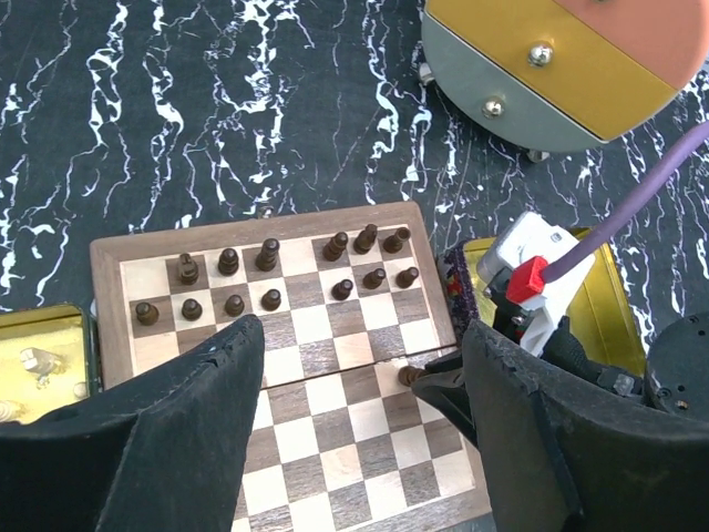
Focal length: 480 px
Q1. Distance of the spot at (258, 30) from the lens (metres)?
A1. 0.508 metres

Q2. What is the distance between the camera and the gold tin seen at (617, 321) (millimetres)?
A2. 476 millimetres

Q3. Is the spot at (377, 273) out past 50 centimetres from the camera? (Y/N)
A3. N

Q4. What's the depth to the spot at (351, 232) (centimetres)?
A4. 44.2 centimetres

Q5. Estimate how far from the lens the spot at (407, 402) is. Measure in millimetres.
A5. 408 millimetres

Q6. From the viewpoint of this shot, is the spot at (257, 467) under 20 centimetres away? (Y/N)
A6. N

